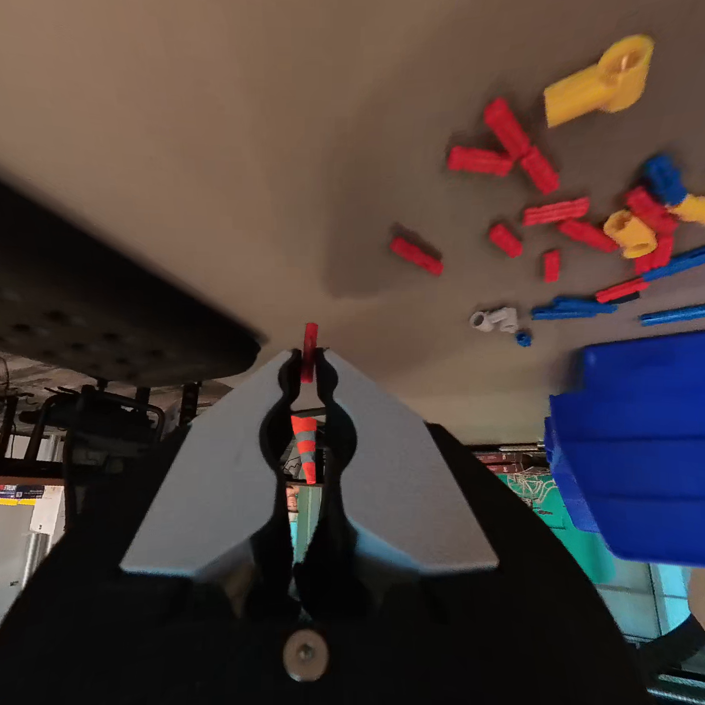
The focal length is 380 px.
Tell me the distance between the camera and pixel (151, 466). Use centimetres.
Approx. 7.7 cm
What distance is there between pixel (151, 466) and the thin red pin @ (309, 351), in centimetres?
Approx. 7.5 cm
Tell me the distance between the camera and pixel (452, 312). Use centimetres.
Approx. 18.0 cm
the thin red pin @ (309, 351) further than 30 cm from cam
(yes/no)
No
Give the depth of pixel (334, 489) relative to the camera. Use centimetres.
Approx. 7.5 cm
What's the depth of pixel (97, 683) in this frame, in centimetres?
Approx. 4.0 cm
Looking at this photo, would you say pixel (310, 162) is nearer to the camera than pixel (701, 448)? (yes/no)
Yes
Give the 3D distance separating pixel (590, 430) and pixel (701, 448). Use centimetres.
Approx. 3.9 cm
